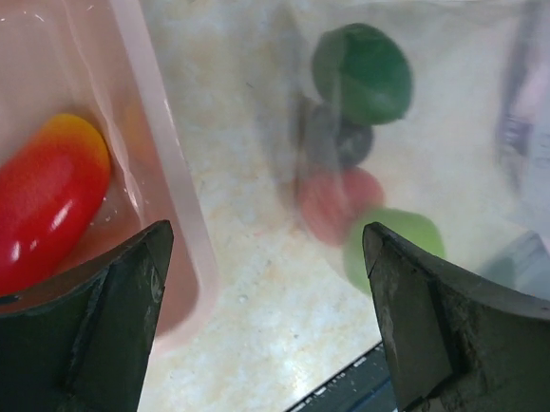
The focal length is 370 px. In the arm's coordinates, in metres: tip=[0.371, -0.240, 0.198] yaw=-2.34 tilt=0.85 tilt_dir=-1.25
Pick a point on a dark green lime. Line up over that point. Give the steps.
Dark green lime: at (361, 70)
Where the gripper would land: (169, 181)
Gap right in the picture ≈ 0.114 m
Gap up in the picture ≈ 0.082 m
Picture right, in the arm's axes = (cos(yaw), sin(yaw)) = (cos(-2.34), sin(-2.34)) = (-0.696, -0.718)
Picture up, in the arm's axes = (-sin(yaw), cos(yaw)) = (0.718, -0.696)
Move = gap right × picture right + gap up × picture up = 0.114 × (-0.696, -0.718) + 0.082 × (0.718, -0.696) = (-0.020, -0.139) m
Target = tip + move = (0.371, -0.240) + (-0.020, -0.139) = (0.351, -0.379) m
Distance to move = √((-0.020)² + (-0.139)²) = 0.140 m
Lined up before the move (within 0.02 m)? 0.140 ≥ 0.02, so no
